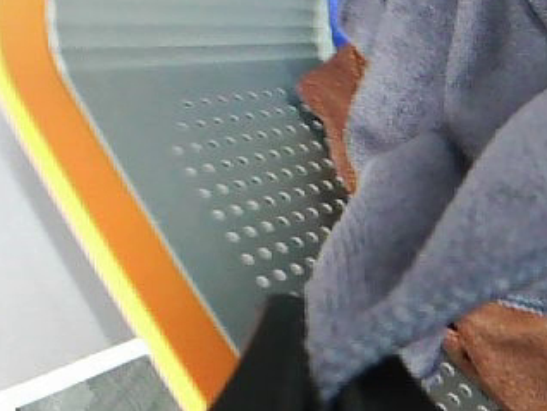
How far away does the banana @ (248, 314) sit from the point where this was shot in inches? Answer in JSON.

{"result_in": null}

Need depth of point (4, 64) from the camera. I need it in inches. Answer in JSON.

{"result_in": 13}

